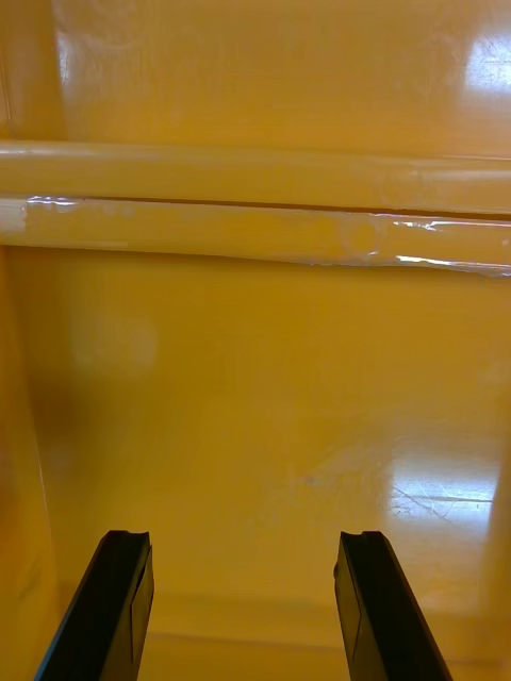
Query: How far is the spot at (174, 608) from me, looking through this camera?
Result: 27.4 cm
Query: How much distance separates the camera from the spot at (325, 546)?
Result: 25.0 cm
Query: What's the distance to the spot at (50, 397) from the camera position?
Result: 22.5 cm
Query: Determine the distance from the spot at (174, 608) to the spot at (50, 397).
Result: 16.4 cm
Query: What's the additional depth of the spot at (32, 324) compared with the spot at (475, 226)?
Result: 8.6 cm
